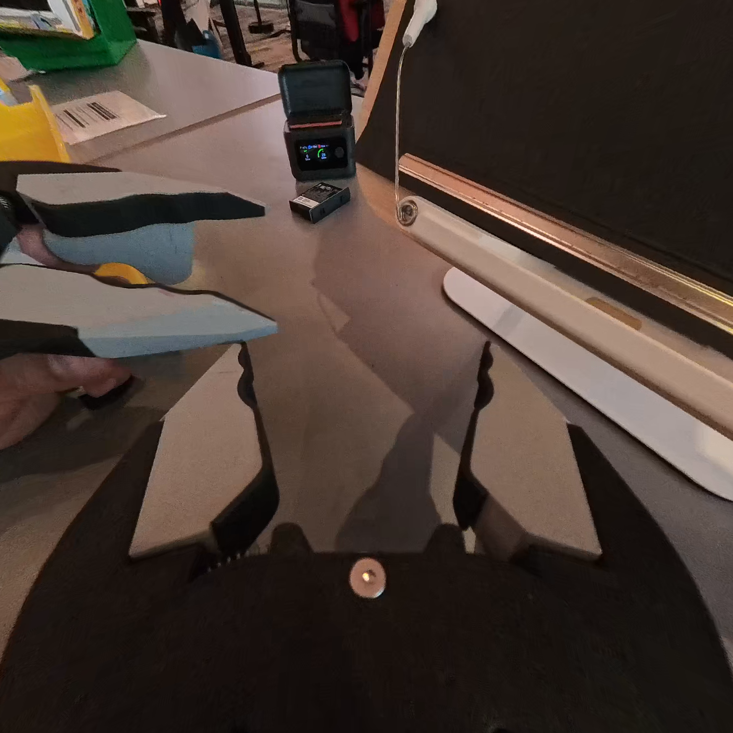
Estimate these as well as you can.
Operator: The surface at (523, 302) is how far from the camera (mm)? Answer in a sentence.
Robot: Looking through the camera, the surface at (523, 302) is about 120 mm away.
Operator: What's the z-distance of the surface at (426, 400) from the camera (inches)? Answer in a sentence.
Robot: From the viewpoint of this photo, the surface at (426, 400) is 7.7 in away.
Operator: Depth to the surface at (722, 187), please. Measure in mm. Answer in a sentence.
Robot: The distance from the camera to the surface at (722, 187) is 93 mm.
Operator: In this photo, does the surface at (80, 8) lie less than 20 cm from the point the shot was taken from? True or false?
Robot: false
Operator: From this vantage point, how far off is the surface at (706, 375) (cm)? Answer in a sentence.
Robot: Looking through the camera, the surface at (706, 375) is about 8.9 cm away.
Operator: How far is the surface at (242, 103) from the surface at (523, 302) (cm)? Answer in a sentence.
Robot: Measured in 3D, the distance from the surface at (242, 103) to the surface at (523, 302) is 64.2 cm.
